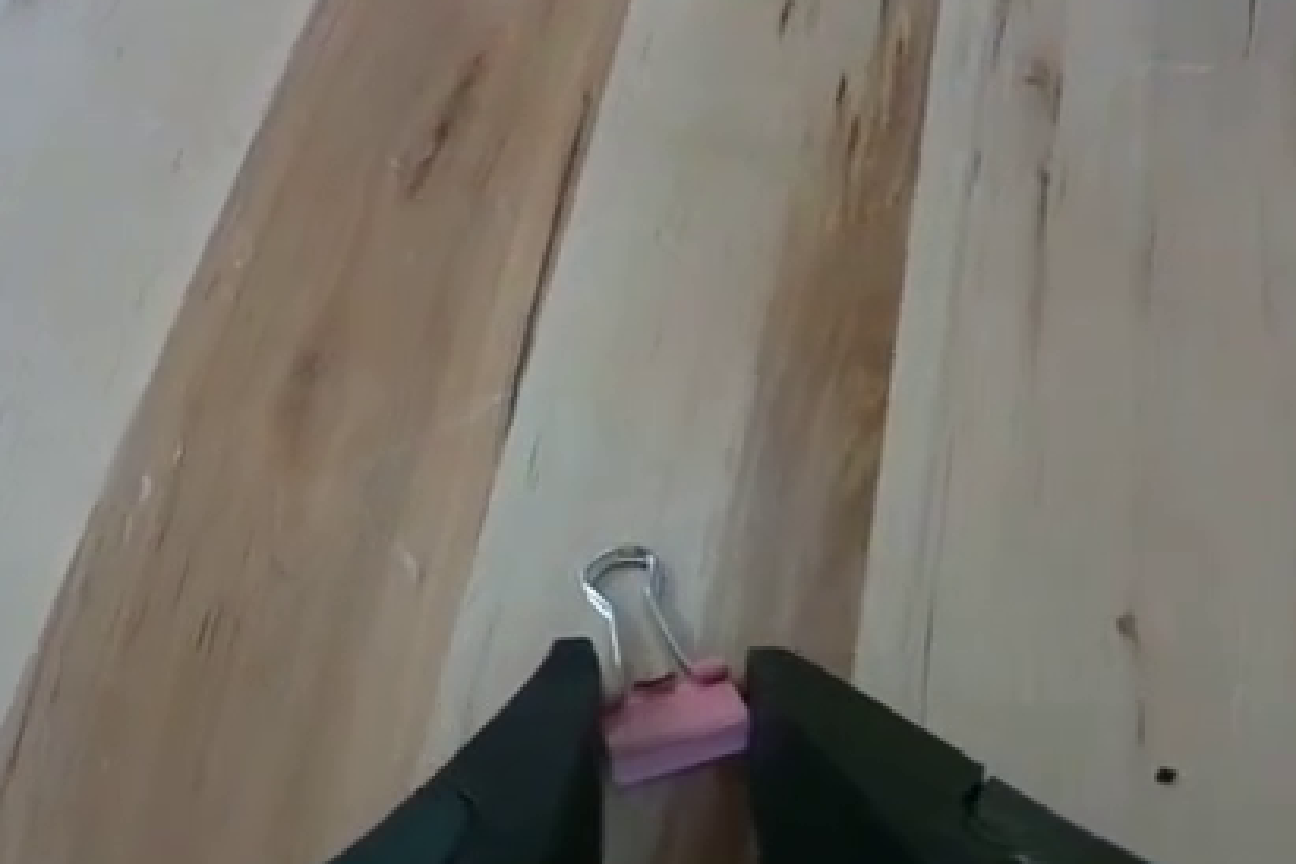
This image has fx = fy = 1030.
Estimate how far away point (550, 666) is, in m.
0.098
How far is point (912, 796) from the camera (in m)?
0.072
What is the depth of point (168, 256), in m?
0.127
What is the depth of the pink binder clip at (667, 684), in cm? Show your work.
True size ≈ 2.5 cm
Opposite edges: (641, 548), (684, 768)
Size in pixels = √((684 − 641)² + (768 − 548)²) = 224 px
Depth = focal length × true size ÷ size in pixels = 1030 × 2.5 ÷ 224 = 11.5 cm
